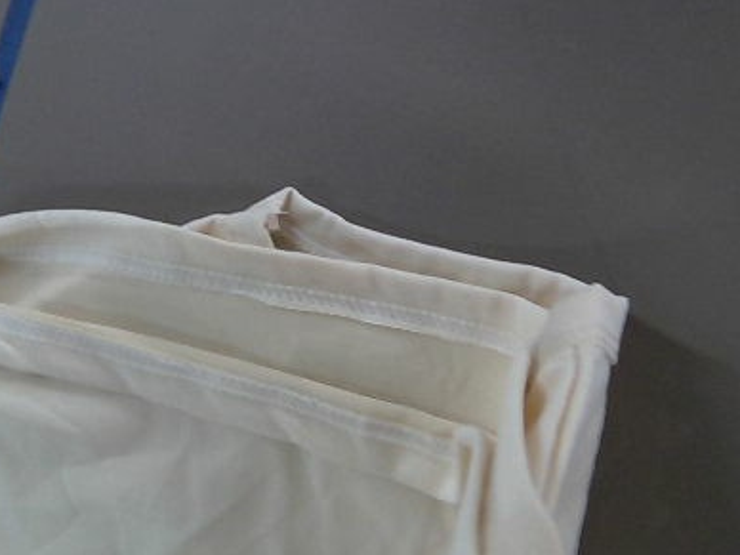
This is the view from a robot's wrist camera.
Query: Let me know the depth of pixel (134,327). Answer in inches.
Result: 11.9 in
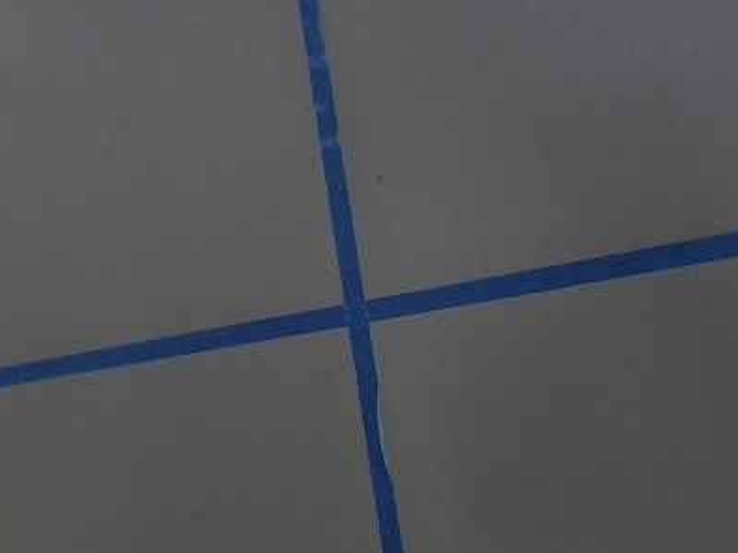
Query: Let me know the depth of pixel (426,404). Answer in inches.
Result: 14.8 in
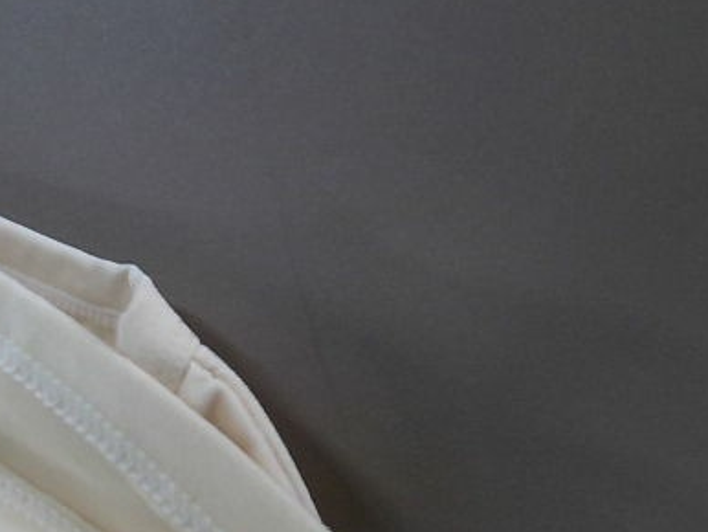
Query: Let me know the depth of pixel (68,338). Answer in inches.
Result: 7.4 in
